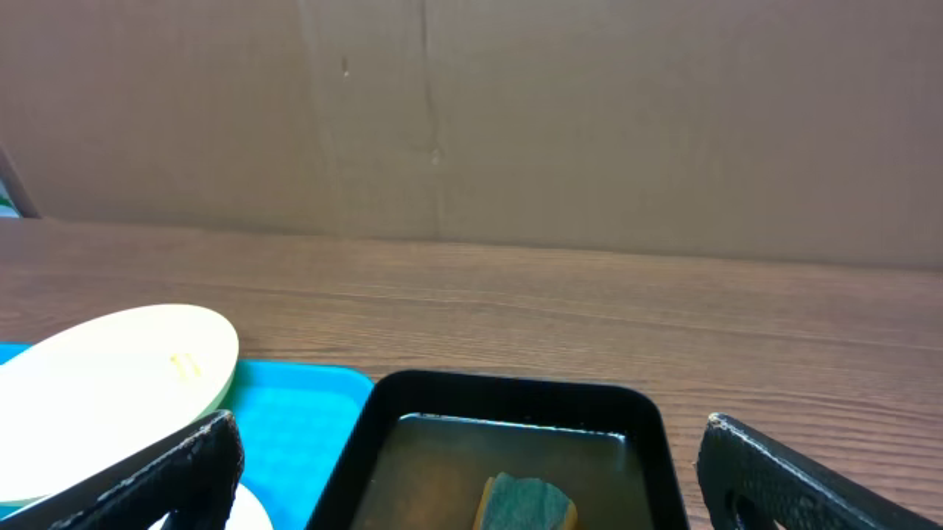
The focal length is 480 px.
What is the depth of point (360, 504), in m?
0.29
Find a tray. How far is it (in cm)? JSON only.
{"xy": [453, 427], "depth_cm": 34.1}
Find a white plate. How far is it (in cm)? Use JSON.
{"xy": [115, 382], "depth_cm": 37.9}
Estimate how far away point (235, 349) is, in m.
0.36
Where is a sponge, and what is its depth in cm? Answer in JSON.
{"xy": [525, 505], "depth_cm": 26.8}
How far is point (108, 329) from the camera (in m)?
0.40
